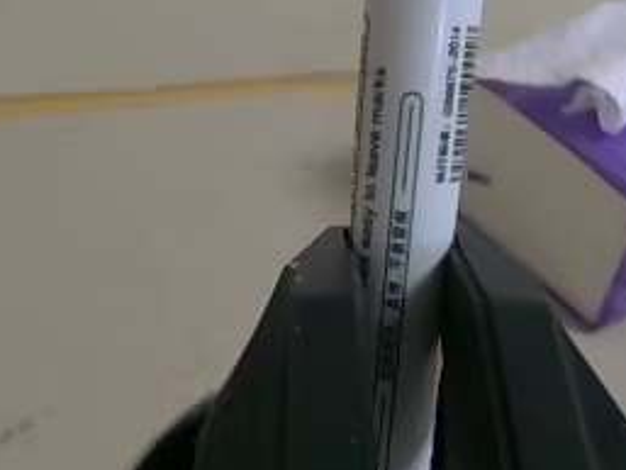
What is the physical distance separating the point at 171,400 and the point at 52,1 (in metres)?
0.27

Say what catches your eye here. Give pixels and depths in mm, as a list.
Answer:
- white marker [412, 88]: 114 mm

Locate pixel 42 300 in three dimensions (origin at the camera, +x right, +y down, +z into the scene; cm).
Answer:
(-9.3, 2.3, 32.8)

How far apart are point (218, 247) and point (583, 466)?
27.5 cm

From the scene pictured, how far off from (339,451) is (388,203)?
0.04 m

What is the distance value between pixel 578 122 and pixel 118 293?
0.548 feet

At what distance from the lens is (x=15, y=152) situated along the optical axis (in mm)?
390

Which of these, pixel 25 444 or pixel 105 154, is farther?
pixel 105 154

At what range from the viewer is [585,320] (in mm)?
337

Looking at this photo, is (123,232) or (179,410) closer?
(179,410)

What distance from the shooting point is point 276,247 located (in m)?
0.36

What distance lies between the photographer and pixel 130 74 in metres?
0.44

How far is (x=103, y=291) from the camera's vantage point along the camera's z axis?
33.4 centimetres

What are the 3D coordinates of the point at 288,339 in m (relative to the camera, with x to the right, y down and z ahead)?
(-0.003, 0.011, 0.101)

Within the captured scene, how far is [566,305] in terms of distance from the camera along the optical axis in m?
0.34

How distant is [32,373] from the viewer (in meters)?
0.30

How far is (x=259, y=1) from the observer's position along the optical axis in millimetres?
498

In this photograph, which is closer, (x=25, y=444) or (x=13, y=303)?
(x=25, y=444)
